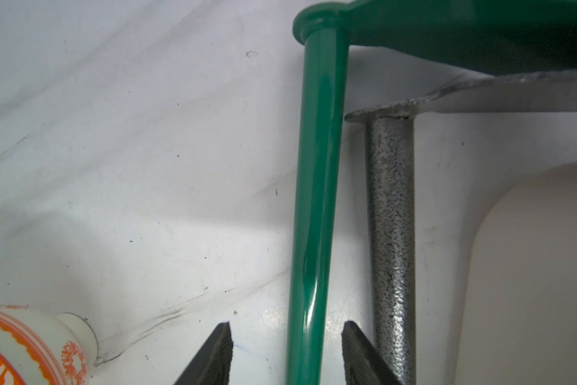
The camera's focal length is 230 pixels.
(1) keeping the gripper still, which horizontal direction in the frame should the small green hoe at <320, 175> go to line up with it?
Solution: left
(2) Moving right, would the gripper be retreating from the grey speckled hoe at <389, 210>?
Solution: no
(3) Is the gripper's fingertip position short of the small green hoe at <320, 175> after moving 0.07 m forward?
Solution: no
